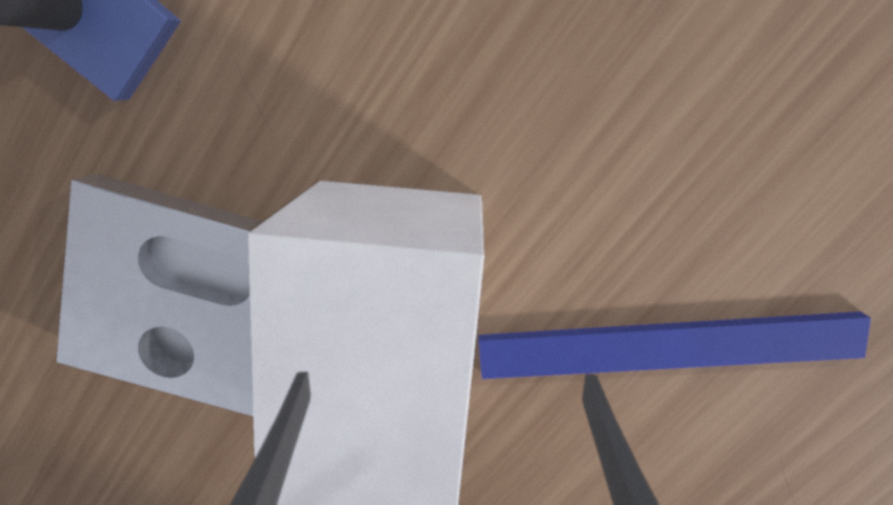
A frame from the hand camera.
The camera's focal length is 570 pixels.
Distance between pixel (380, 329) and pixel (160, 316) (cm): 11.9
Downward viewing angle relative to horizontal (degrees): 72
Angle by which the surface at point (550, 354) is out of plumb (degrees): 90
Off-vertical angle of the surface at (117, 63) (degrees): 90
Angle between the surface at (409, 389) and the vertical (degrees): 90
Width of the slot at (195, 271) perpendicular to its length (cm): 2.2
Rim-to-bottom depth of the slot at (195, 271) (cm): 0.9
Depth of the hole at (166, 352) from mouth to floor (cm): 1.3
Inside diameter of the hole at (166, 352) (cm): 2.4
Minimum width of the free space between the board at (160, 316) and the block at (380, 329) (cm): 0.7
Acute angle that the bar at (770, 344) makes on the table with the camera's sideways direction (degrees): 5
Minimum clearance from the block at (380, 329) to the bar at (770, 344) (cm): 0.5
